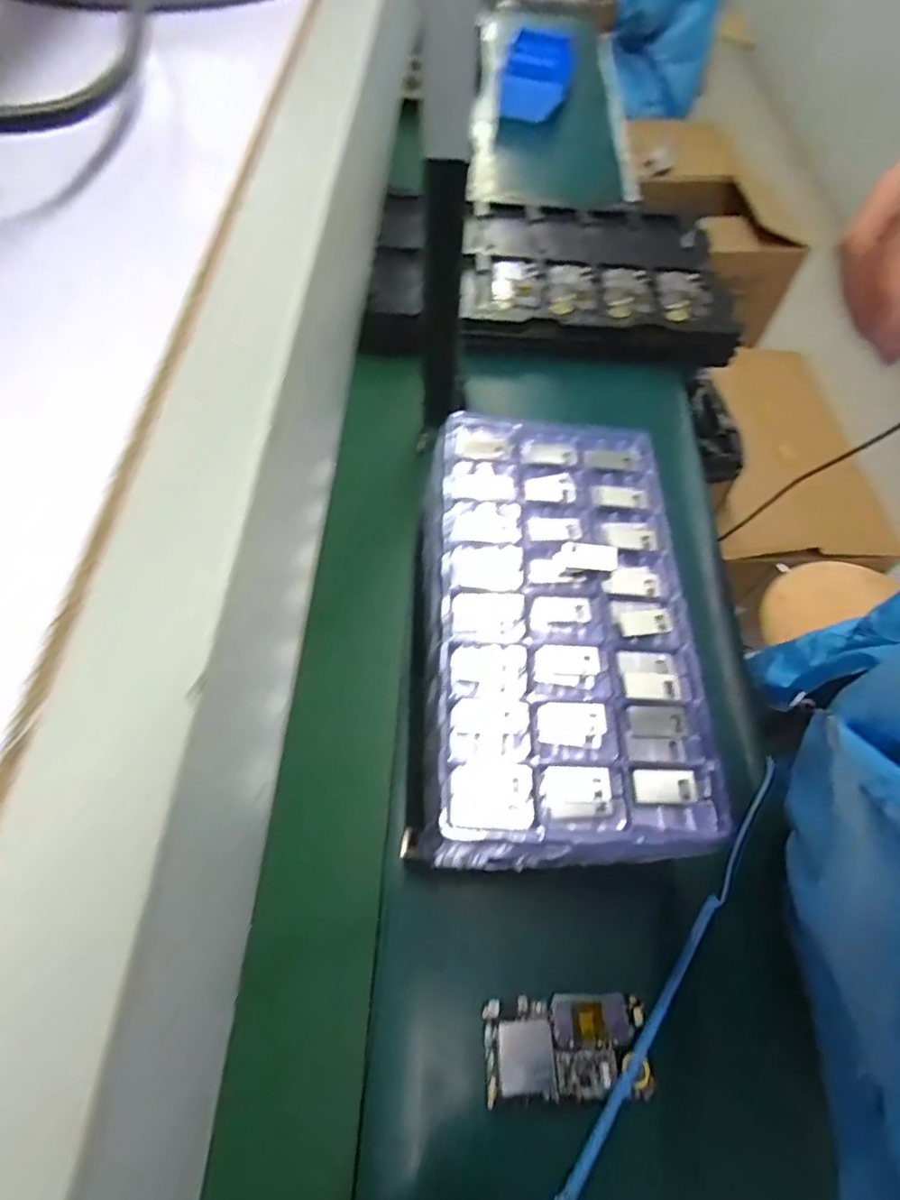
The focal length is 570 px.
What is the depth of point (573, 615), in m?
0.465
